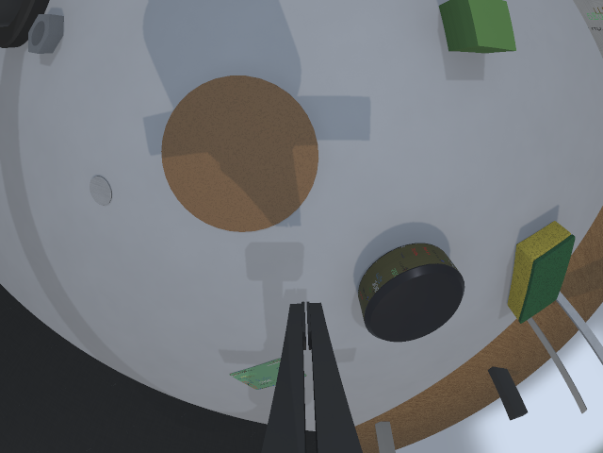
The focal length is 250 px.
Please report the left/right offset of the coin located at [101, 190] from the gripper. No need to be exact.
Roughly 159 mm to the left.
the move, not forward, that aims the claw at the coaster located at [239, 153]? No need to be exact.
39 mm to the left and 74 mm up in the tool frame.
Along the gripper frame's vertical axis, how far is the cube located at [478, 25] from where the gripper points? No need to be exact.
Shift 159 mm up to line up.
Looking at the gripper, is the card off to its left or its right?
Looks like left.
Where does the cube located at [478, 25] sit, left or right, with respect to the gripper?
I'm going with right.
